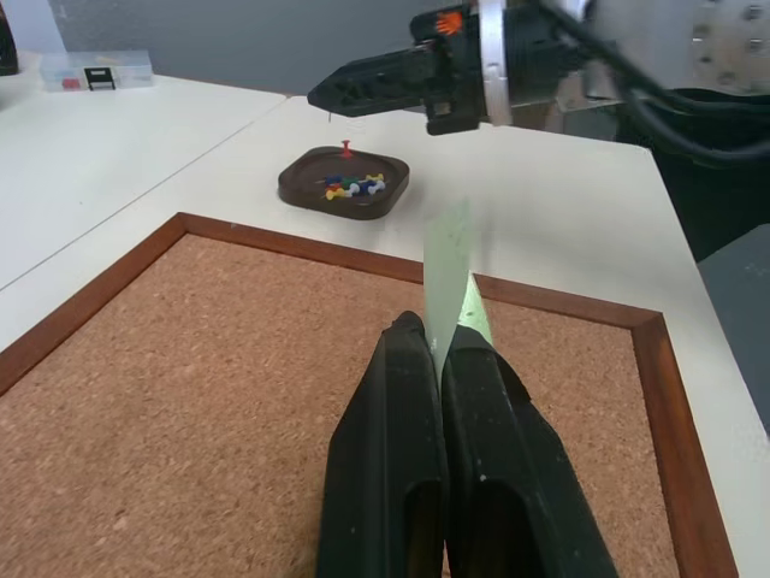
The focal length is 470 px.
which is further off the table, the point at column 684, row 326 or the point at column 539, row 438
It's the point at column 539, row 438.

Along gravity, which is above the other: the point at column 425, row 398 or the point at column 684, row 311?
It's the point at column 425, row 398.

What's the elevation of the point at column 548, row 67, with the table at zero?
Its height is 4.6 inches.

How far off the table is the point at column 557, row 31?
Its height is 5.2 inches.

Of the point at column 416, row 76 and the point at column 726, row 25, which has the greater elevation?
It's the point at column 726, row 25.

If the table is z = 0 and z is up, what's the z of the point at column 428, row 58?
It's 4.5 inches up.

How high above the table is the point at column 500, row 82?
It's 4.3 inches up.

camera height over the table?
The camera is at 6.4 inches.

